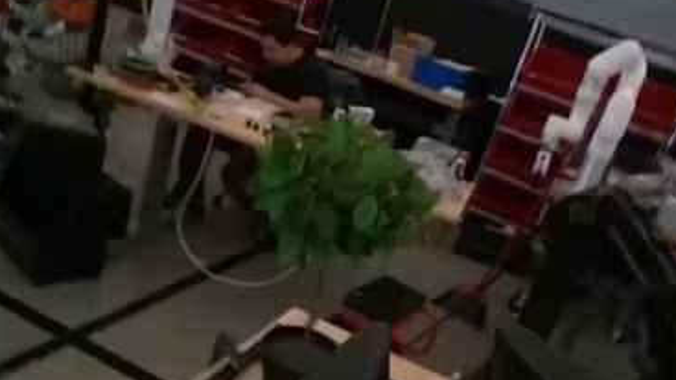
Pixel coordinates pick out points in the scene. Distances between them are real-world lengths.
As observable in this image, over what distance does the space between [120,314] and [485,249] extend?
100.17 inches

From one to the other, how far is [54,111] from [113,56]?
566mm

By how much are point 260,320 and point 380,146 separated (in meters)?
2.10

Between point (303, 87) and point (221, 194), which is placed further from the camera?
point (221, 194)

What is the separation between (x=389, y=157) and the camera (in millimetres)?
698

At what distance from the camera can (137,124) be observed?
3.21 metres

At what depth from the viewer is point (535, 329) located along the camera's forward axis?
771 mm

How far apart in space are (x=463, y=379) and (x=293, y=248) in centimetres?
47.3

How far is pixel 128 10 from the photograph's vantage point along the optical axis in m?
2.94

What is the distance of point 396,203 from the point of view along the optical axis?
67.5 centimetres

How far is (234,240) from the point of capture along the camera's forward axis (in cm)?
335.4

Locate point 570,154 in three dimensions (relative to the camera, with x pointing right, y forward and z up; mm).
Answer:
(956, 2400, 150)

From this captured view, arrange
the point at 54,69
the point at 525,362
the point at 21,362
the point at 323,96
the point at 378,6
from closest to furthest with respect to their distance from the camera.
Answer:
the point at 525,362, the point at 21,362, the point at 54,69, the point at 323,96, the point at 378,6

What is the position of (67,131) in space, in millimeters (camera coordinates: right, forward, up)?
(-960, 2261, 201)

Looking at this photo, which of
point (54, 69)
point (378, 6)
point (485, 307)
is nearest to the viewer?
point (54, 69)

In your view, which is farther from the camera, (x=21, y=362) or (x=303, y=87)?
(x=303, y=87)

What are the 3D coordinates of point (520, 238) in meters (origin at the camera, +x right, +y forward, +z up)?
(1.227, 3.902, -0.325)

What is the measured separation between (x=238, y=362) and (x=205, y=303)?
1.85 meters

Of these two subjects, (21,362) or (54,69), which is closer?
(21,362)

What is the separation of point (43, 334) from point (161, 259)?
0.81 metres

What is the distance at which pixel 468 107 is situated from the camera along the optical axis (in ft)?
13.11

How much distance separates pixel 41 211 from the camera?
7.790 feet

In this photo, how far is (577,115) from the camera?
2.33 m
